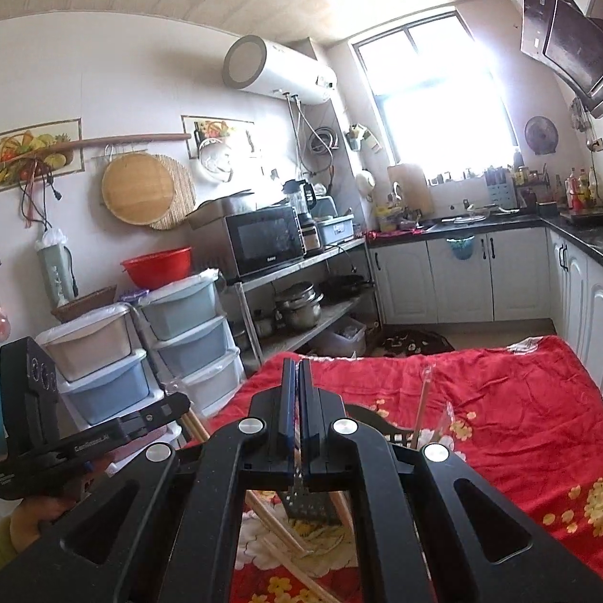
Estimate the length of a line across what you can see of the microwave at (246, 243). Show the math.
True size ≈ 26.4 cm
Edge pixels: (239, 214), (255, 274)
Size in pixels = sqrt((255 - 239)^2 + (274 - 214)^2) = 62 px
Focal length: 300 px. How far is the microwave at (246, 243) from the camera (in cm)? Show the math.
Distance = focal length * true size / size in pixels = 300 * 26.4 / 62 = 127.7 cm
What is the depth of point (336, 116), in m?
2.06
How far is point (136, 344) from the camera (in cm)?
91.4
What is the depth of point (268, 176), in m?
1.85
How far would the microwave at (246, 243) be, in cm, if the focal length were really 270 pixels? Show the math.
Distance = focal length * true size / size in pixels = 270 * 26.4 / 62 = 115.0 cm
